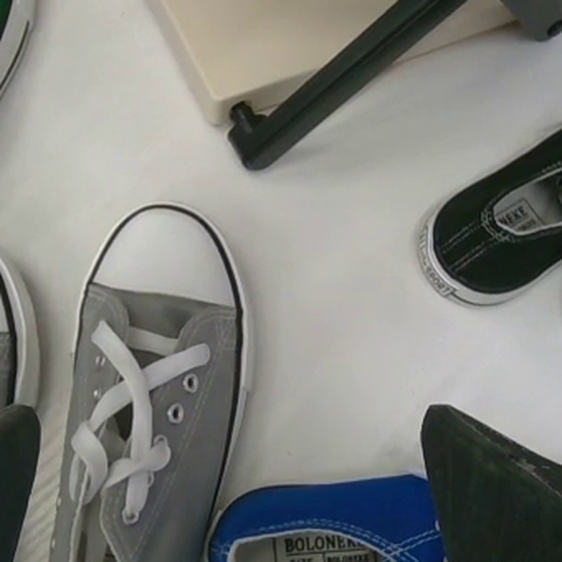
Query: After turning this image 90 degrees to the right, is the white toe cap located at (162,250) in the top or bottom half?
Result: top
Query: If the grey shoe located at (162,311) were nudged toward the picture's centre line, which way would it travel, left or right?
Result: right
